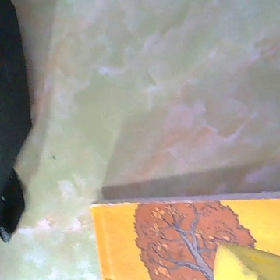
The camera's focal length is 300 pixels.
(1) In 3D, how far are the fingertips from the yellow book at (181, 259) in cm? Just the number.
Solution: 9.0
